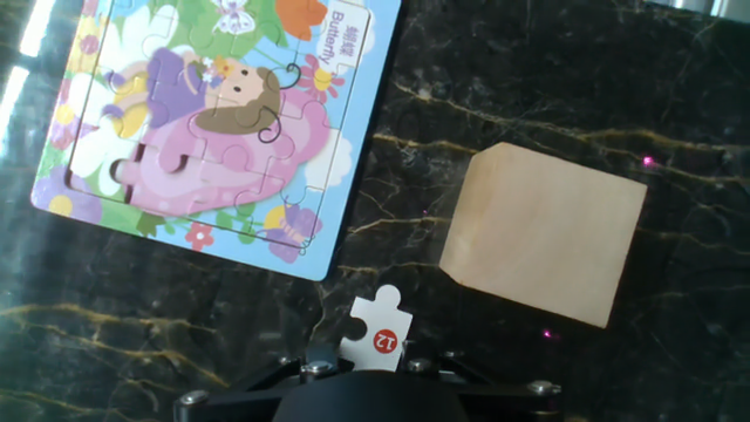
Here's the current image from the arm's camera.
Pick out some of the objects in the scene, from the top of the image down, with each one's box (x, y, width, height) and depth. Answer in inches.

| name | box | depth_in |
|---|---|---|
| butterfly jigsaw puzzle | [32, 0, 369, 280] | 10.2 |
| wooden block | [439, 143, 208, 185] | 8.1 |

